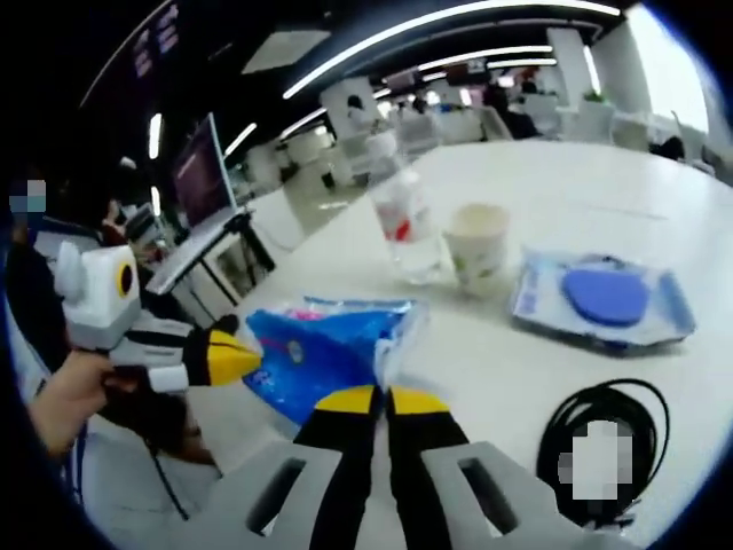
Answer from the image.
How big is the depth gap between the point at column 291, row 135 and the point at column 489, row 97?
Just about 10.7 feet.

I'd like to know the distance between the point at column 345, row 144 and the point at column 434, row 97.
roughly 7.8 feet

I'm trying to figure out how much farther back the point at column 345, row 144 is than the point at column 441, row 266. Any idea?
The point at column 345, row 144 sits 7.5 feet further back.

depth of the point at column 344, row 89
The camera is 13.1 feet from the point at column 344, row 89.

